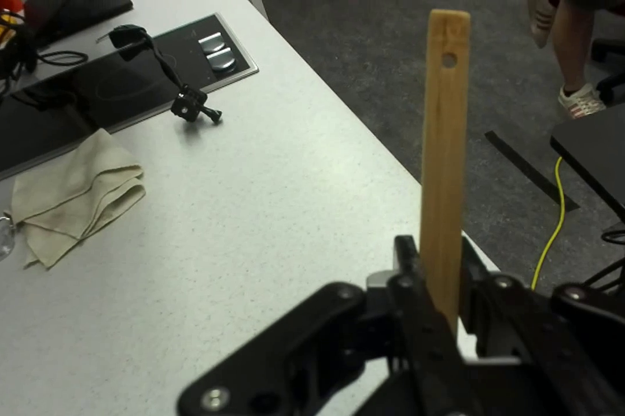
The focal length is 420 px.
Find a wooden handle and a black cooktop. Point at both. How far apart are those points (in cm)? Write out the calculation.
Wooden handle: at (447, 54), depth: about 14.3 cm
Black cooktop: at (113, 91), depth: about 71.4 cm
Gap in the image plane: about 45.5 cm
Depth gap = 71.4 - 14.3 = 57.1 cm
Distance = sqrt(gap in the image plane^2 + depth gap^2) = sqrt(45.5^2 + 57.1^2) = 73.0 cm
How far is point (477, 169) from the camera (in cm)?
164.8
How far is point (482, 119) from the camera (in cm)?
183.1
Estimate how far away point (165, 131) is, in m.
0.595
